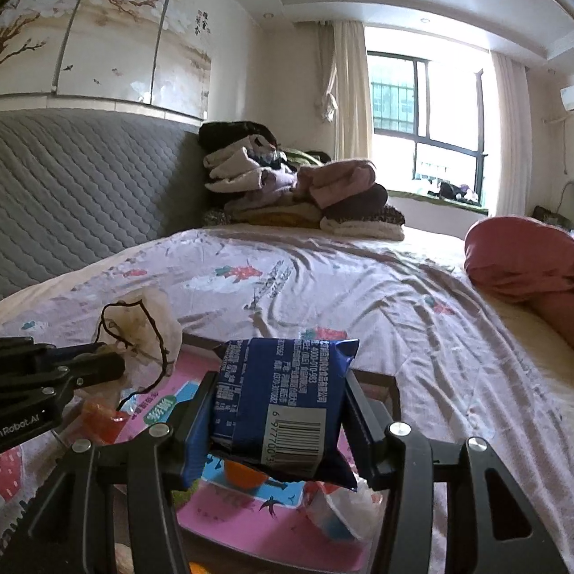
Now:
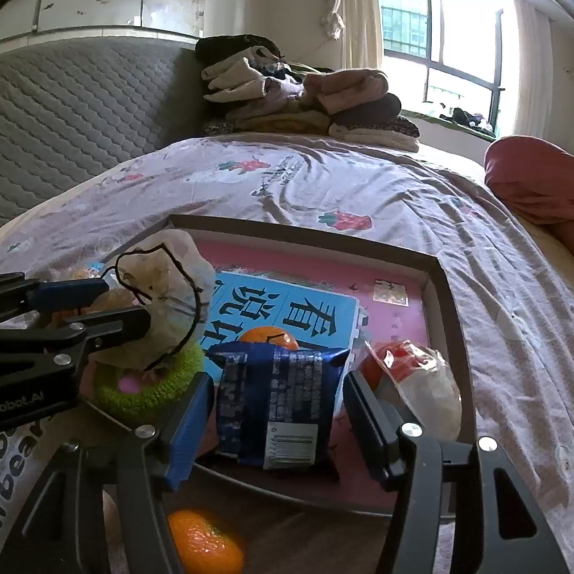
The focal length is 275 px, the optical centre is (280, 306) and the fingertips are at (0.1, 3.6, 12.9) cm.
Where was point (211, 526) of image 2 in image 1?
[207, 572]
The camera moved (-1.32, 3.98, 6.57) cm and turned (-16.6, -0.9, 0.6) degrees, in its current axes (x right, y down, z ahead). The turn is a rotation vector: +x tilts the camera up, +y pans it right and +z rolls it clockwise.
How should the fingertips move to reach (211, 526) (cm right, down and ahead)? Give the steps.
Match in image 1: (207, 572)
Lens distortion: too large to triangulate
Depth ≈ 8.2 cm
Right of the camera ≈ -2.8 cm
Down from the camera ≈ 8.9 cm
Offset = (right, down, depth) − fingertips = (-2.8, 8.9, 8.2) − (0.1, 3.6, 12.9) = (-2.9, 5.3, -4.7) cm
Would closing now pinch that exact spot? no
